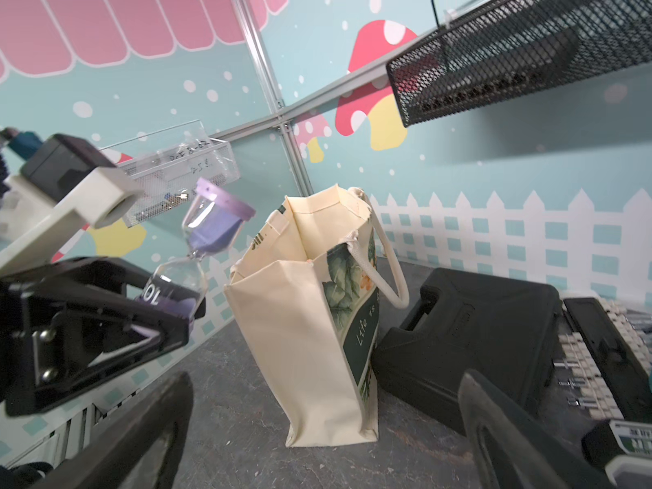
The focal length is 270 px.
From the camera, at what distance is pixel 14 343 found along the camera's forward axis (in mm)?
142

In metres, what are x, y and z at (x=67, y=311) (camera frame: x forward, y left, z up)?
(0.149, 0.140, -0.034)

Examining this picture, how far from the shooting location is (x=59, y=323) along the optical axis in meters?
0.148

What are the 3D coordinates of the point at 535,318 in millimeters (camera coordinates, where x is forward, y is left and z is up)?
(364, -278, -91)

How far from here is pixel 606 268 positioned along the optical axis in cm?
43.5

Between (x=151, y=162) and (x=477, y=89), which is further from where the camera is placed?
(x=151, y=162)

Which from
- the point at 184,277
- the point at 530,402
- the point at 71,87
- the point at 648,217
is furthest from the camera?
the point at 71,87

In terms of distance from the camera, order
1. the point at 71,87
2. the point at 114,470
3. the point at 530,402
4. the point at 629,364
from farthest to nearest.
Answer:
1. the point at 71,87
2. the point at 629,364
3. the point at 530,402
4. the point at 114,470

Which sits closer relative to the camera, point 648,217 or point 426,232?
point 648,217

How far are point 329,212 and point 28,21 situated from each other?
0.660 metres

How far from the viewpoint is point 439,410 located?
0.344 metres

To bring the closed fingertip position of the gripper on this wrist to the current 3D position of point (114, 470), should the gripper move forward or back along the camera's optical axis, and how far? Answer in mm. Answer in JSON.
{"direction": "back", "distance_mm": 31}

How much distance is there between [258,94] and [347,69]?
1.044 feet

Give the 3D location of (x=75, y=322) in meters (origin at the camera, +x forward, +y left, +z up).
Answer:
(0.158, 0.143, -0.042)

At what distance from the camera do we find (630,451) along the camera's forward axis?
267mm

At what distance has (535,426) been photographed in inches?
2.70

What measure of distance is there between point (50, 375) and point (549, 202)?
61.6cm

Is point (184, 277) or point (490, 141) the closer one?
point (184, 277)

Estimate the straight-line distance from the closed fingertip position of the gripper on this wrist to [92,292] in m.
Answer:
0.150

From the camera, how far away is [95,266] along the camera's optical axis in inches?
7.78

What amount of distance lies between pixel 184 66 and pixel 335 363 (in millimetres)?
747

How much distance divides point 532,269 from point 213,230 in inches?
22.89

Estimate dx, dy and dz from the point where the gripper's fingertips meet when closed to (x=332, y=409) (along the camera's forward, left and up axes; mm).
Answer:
(277, -8, -158)

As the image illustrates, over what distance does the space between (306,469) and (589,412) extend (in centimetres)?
34.1

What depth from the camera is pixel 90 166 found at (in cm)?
16.1

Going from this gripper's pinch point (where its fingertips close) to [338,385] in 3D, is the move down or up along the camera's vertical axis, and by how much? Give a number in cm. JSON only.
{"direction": "down", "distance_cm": 11.7}

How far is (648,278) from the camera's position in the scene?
1.325ft
